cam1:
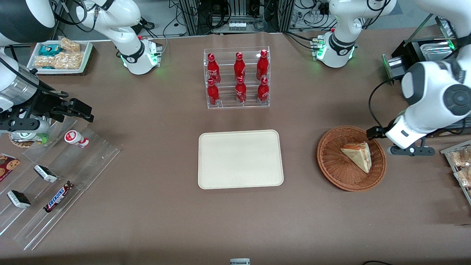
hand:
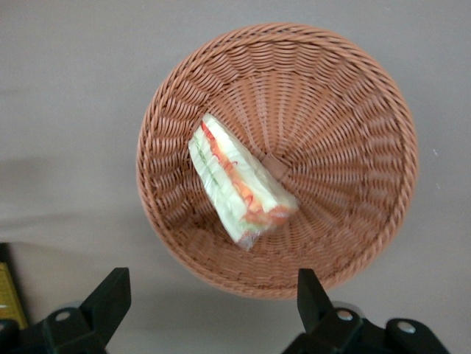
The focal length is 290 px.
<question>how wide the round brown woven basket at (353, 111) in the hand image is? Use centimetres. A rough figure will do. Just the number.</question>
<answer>29</answer>
